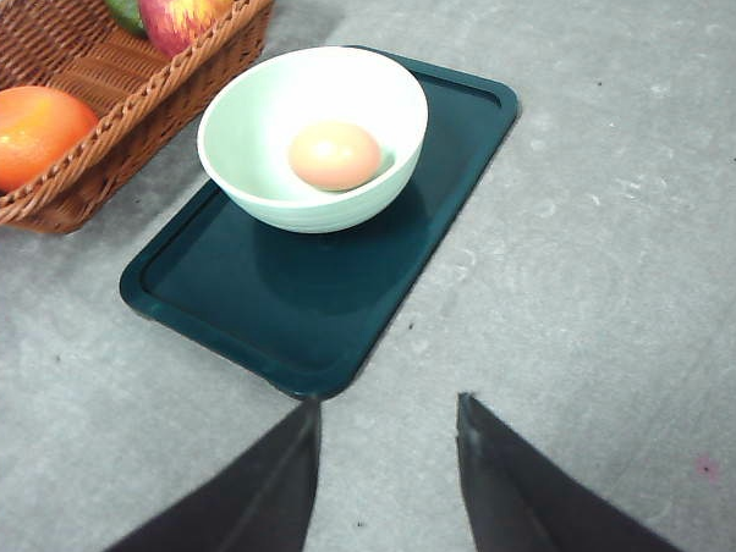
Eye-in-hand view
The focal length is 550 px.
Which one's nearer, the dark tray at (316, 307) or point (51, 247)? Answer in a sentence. Of the dark tray at (316, 307) and point (51, 247), the shallower in depth is the dark tray at (316, 307).
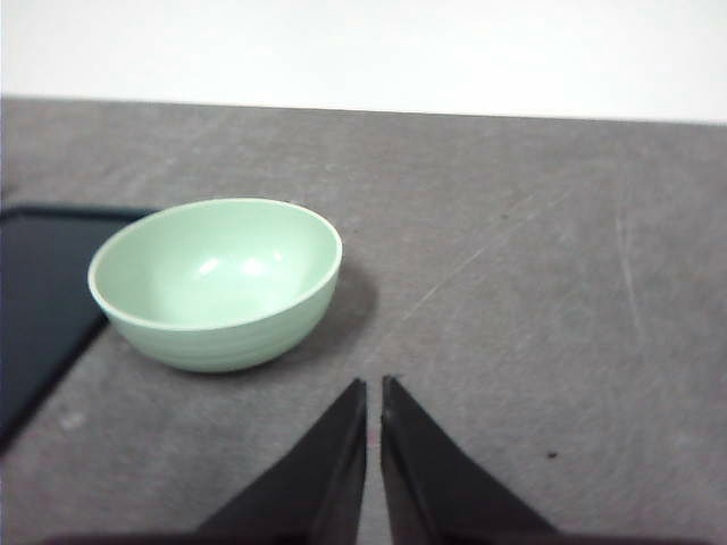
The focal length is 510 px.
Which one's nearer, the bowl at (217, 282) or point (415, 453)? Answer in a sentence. Of the bowl at (217, 282) and point (415, 453), the shallower in depth is point (415, 453).
